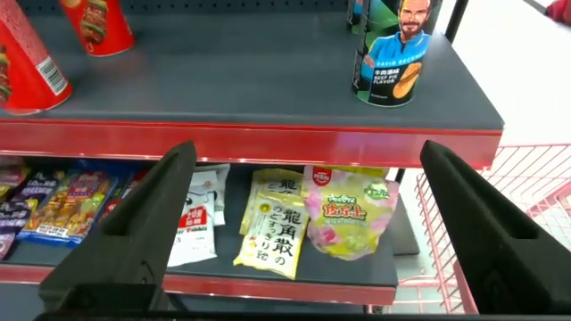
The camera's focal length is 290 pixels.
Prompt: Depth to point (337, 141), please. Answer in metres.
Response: approx. 0.28 metres

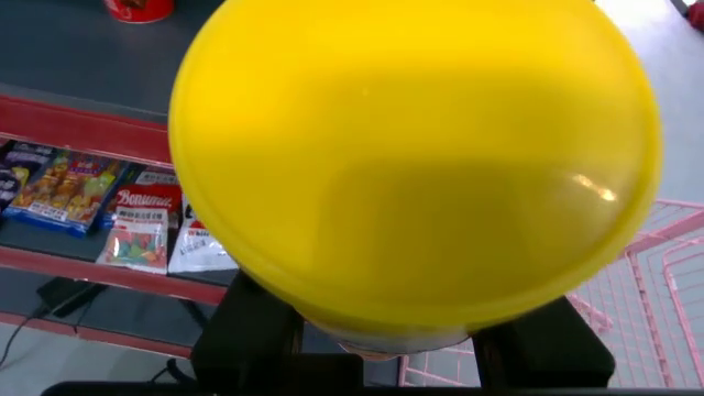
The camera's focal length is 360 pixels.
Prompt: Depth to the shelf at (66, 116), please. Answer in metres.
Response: approx. 0.31 metres

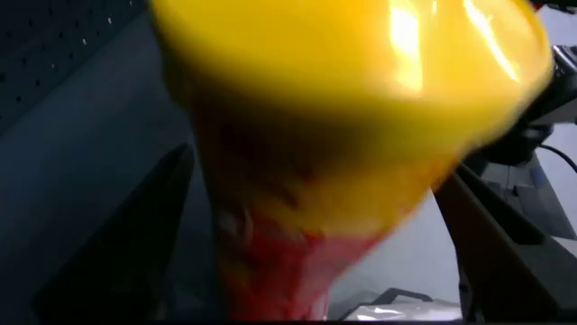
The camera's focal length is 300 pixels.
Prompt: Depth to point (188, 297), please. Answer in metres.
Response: approx. 0.20 metres

